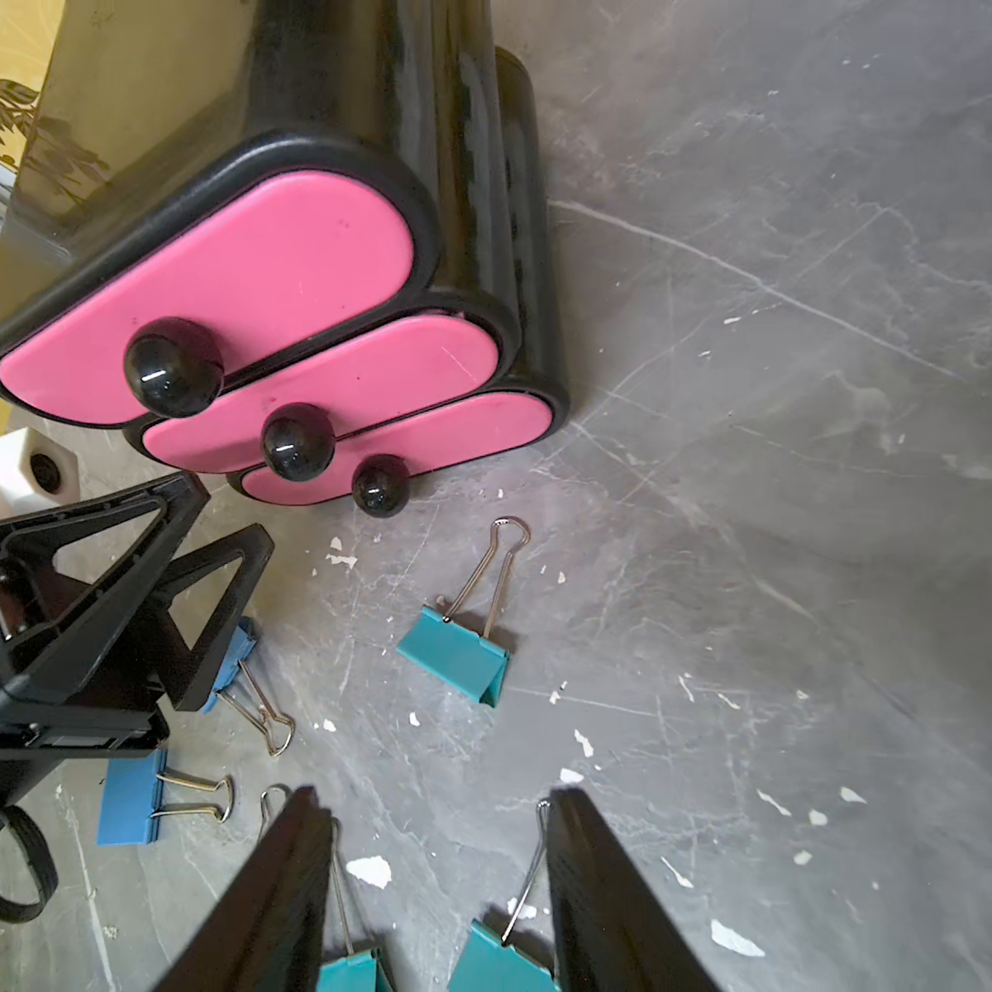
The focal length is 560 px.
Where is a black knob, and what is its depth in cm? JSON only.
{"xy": [171, 356], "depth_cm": 17.5}
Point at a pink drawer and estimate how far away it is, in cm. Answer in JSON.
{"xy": [430, 356], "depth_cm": 20.3}
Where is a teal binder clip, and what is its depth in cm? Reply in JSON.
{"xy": [457, 652], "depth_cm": 26.2}
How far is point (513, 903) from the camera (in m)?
0.233
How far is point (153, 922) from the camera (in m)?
0.327
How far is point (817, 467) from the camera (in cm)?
21.9
